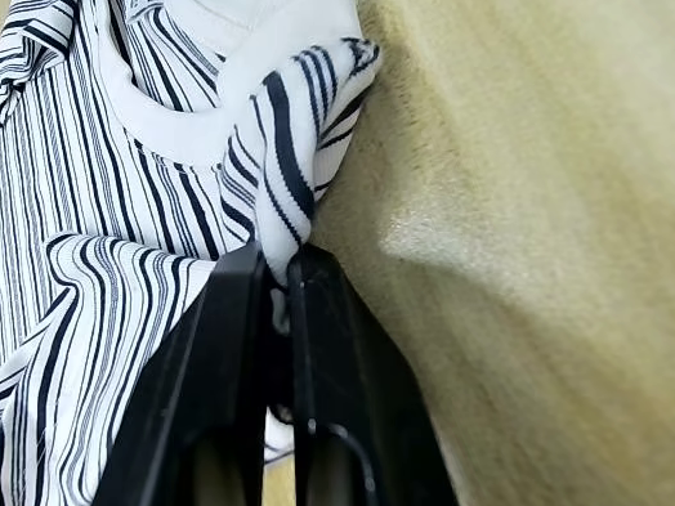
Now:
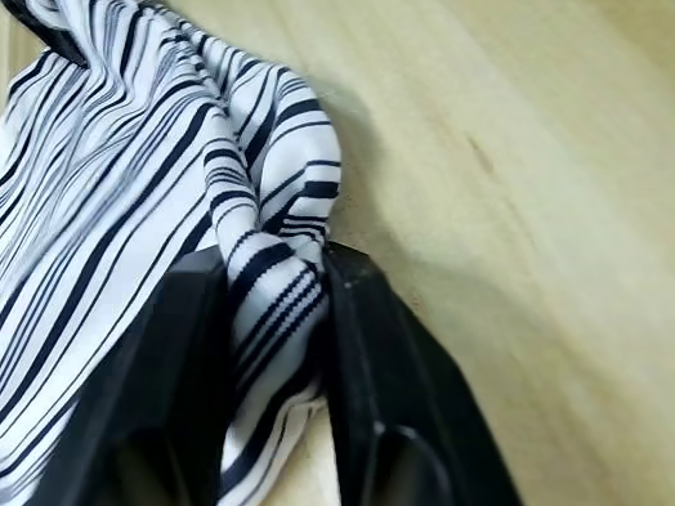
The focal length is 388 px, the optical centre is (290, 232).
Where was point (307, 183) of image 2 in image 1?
moved
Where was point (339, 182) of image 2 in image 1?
moved
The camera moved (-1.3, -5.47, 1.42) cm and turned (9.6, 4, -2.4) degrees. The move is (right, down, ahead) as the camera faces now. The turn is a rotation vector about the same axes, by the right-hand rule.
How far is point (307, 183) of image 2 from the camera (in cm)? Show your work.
In image 1: it moved, so can't triangulate
Depth ≈ 9.7 cm
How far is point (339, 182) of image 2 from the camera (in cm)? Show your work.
In image 1: it moved, so can't triangulate
Depth ≈ 9.7 cm
